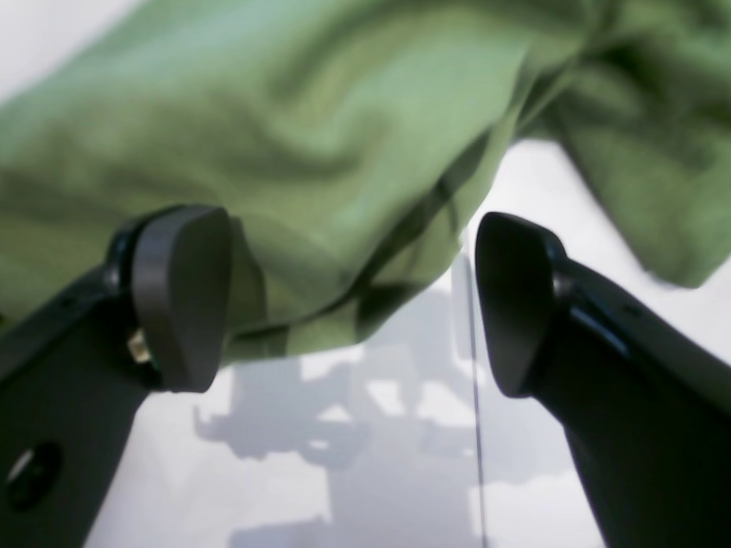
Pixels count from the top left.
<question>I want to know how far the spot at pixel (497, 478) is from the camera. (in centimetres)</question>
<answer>19.3</answer>
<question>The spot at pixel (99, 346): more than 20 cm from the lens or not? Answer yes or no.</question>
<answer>no</answer>
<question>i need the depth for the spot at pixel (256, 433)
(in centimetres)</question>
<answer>20.1</answer>
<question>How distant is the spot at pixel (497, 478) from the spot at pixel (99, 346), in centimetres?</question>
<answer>17.9</answer>
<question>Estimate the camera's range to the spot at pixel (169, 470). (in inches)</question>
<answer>8.1</answer>
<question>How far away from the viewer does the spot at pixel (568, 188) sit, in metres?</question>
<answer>0.184</answer>
